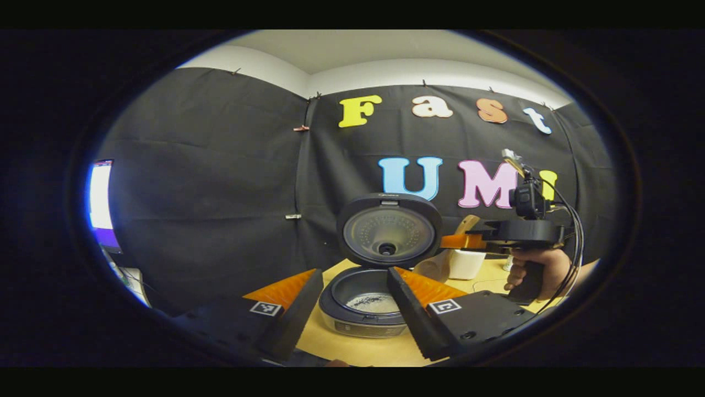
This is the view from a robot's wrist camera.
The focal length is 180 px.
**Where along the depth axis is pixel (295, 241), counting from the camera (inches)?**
47.2

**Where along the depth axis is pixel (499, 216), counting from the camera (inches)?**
26.8

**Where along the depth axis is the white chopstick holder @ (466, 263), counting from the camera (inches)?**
19.5

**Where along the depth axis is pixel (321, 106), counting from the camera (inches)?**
42.9

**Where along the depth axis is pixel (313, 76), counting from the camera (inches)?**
47.9

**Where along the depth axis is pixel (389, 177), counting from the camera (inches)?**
36.3

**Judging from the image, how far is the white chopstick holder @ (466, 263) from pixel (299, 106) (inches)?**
58.3

